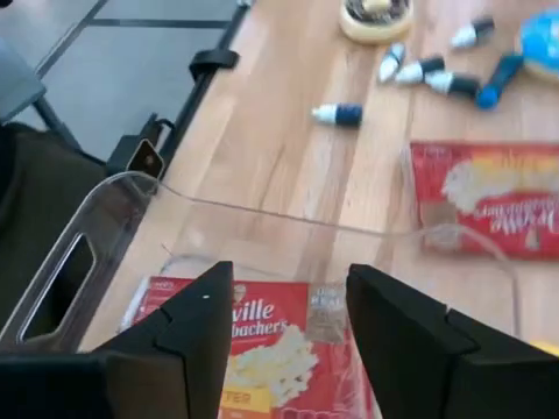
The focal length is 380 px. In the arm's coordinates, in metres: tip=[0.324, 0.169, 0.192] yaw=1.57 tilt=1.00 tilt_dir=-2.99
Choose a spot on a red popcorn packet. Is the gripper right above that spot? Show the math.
Red popcorn packet: at (295, 377)
Going straight down, the gripper lands at: (327, 388)
Offset right in the image ≈ -0.020 m
Offset up in the image ≈ 0.007 m
Image right, in the arm's axes = (cos(yaw), sin(yaw)) = (cos(1.57), sin(1.57)) = (0.001, 1.000)
Image up, in the arm's axes = (-sin(yaw), cos(yaw)) = (-1.000, 0.001)
Move = offset right × image right + offset up × image up = -0.020 × (0.001, 1.000) + 0.007 × (-1.000, 0.001) = (-0.007, -0.020) m
Target = tip + move = (0.324, 0.169) + (-0.007, -0.020) = (0.317, 0.149) m
Length of the move = √((-0.007)² + (-0.020)²) = 0.021 m
Lined up (within 0.02 m)? 0.021 ≥ 0.02, so no
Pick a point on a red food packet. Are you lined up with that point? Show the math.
Red food packet: at (533, 193)
Going straight down, the gripper lands at: (327, 388)
Offset right in the image ≈ 0.175 m
Offset up in the image ≈ 0.134 m
Image right, in the arm's axes = (cos(yaw), sin(yaw)) = (cos(1.57), sin(1.57)) = (0.001, 1.000)
Image up, in the arm's axes = (-sin(yaw), cos(yaw)) = (-1.000, 0.001)
Move = offset right × image right + offset up × image up = 0.175 × (0.001, 1.000) + 0.134 × (-1.000, 0.001) = (-0.134, 0.175) m
Target = tip + move = (0.324, 0.169) + (-0.134, 0.175) = (0.190, 0.344) m
Length of the move = √((-0.134)² + 0.175²) = 0.220 m
Lined up (within 0.02 m)? 0.220 ≥ 0.02, so no
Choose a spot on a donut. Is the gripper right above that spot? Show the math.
Donut: at (375, 21)
Going straight down, the gripper lands at: (327, 388)
Offset right in the image ≈ 0.097 m
Offset up in the image ≈ 0.368 m
Image right, in the arm's axes = (cos(yaw), sin(yaw)) = (cos(1.57), sin(1.57)) = (0.001, 1.000)
Image up, in the arm's axes = (-sin(yaw), cos(yaw)) = (-1.000, 0.001)
Move = offset right × image right + offset up × image up = 0.097 × (0.001, 1.000) + 0.368 × (-1.000, 0.001) = (-0.368, 0.097) m
Target = tip + move = (0.324, 0.169) + (-0.368, 0.097) = (-0.044, 0.266) m
Length of the move = √((-0.368)² + 0.097²) = 0.381 m
Lined up (within 0.02 m)? 0.381 ≥ 0.02, so no
